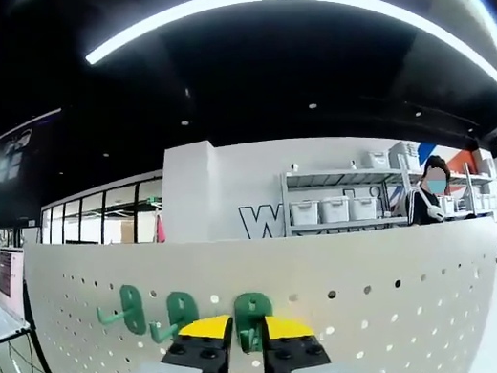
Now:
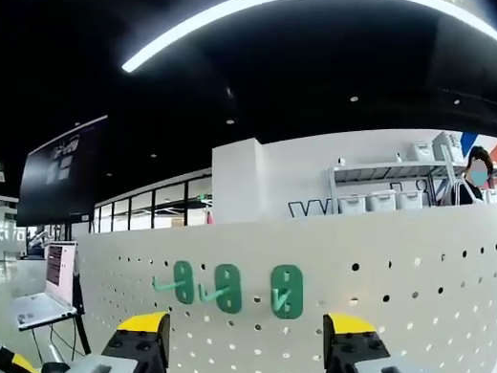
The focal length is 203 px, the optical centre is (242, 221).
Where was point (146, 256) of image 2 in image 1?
[94, 277]
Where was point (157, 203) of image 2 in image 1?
[107, 205]
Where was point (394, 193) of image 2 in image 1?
[347, 199]
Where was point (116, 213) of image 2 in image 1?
[67, 215]
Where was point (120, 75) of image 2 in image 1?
[83, 66]
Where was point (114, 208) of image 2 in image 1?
[65, 209]
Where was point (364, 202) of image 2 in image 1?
[316, 208]
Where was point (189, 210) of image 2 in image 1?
[139, 213]
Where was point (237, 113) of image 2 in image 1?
[193, 114]
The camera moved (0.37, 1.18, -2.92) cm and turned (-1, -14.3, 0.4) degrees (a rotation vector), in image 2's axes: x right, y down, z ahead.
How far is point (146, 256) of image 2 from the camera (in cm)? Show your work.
Same point in image 1: (94, 277)
Lens distortion: too large to triangulate
Estimated depth ≈ 21.9 cm
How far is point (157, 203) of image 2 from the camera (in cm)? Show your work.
Same point in image 1: (107, 205)
Lens distortion: too large to triangulate
Estimated depth ≈ 440.8 cm
